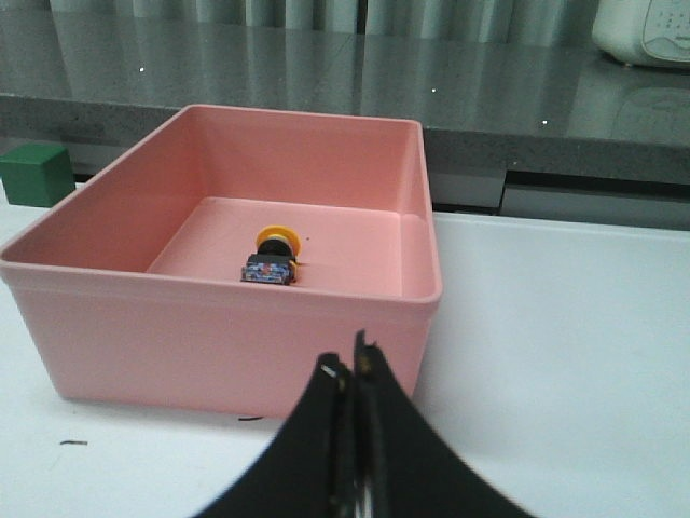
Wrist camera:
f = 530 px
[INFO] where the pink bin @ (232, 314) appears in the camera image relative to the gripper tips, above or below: above
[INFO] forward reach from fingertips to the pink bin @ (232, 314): 16 cm
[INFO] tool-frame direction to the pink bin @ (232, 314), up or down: down
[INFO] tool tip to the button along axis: 30 cm
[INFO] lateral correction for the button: left
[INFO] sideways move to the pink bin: 6 cm to the left
